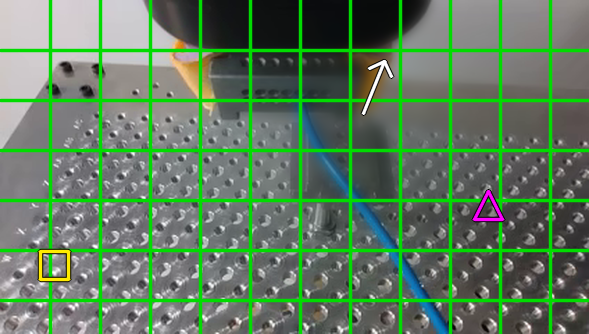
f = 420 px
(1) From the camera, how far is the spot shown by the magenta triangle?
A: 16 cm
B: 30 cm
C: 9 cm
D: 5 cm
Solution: B: 30 cm
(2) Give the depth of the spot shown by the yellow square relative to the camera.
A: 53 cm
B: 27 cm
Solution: B: 27 cm
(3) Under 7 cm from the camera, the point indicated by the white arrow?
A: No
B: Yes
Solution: A: No
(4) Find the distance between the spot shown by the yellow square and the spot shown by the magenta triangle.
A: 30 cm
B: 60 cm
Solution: A: 30 cm
